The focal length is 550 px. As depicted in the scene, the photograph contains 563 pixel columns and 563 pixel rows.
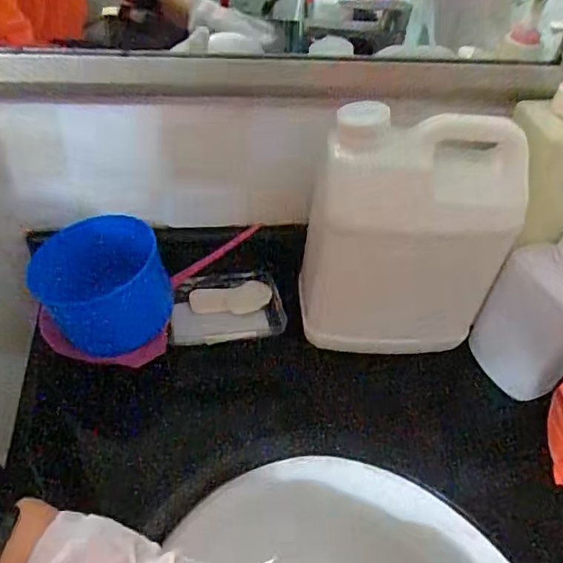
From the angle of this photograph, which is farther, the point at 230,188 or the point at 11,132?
the point at 230,188

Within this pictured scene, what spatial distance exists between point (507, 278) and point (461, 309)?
1.80 inches

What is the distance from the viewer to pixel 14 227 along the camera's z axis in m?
0.502

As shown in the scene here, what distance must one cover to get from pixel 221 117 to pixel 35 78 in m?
0.141

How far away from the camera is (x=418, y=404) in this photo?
0.527 m

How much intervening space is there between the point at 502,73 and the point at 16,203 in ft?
1.409

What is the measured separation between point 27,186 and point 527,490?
1.714ft

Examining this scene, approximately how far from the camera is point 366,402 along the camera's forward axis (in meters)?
0.525

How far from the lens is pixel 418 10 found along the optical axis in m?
0.780

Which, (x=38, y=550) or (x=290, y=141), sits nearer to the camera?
(x=38, y=550)

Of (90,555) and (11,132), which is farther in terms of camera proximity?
(11,132)

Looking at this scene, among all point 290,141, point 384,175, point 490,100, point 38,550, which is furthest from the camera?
point 290,141

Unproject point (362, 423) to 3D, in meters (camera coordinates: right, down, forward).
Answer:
(0.078, 0.136, 0.524)

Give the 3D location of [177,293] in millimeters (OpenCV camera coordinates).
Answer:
(-105, 12, 553)

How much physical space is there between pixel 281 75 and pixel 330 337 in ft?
0.755

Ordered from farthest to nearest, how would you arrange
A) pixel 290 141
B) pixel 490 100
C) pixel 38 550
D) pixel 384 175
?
pixel 290 141, pixel 490 100, pixel 384 175, pixel 38 550

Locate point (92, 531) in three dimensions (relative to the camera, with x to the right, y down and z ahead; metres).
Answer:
(-0.102, 0.135, 0.295)

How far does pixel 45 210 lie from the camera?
0.498 meters

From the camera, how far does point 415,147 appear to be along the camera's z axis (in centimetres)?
40.4

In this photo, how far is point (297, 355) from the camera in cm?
52.4

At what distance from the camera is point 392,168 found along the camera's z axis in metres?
0.410

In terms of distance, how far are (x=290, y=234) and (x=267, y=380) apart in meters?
0.146

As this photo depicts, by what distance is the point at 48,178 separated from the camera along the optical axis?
1.563 ft
